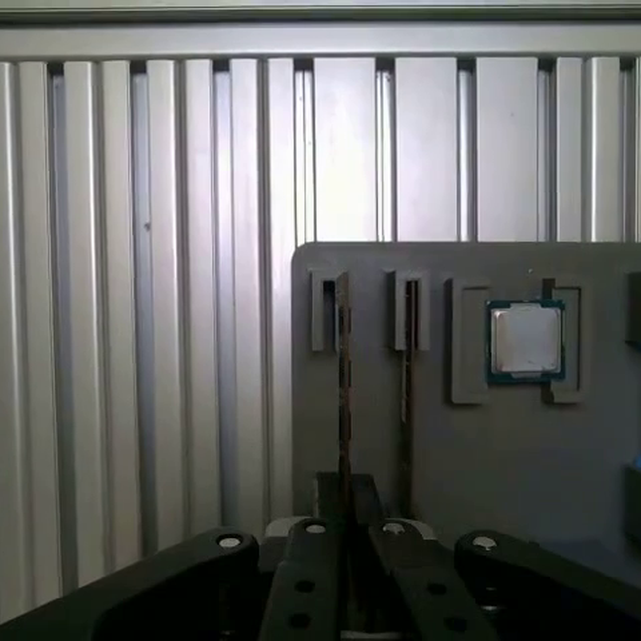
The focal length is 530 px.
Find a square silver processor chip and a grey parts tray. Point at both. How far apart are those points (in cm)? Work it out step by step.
Square silver processor chip: at (525, 327), depth: about 23.6 cm
Grey parts tray: at (525, 461), depth: about 25.1 cm
Difference across the image: about 6.4 cm
Depth difference = 25.1 - 23.6 = 1.5 cm
Straight-line distance = sqrt(difference across the image^2 + depth difference^2) = sqrt(6.4^2 + 1.5^2) = 6.6 cm
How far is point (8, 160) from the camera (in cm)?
25.1
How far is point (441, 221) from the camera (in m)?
0.254
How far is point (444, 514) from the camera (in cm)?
25.1
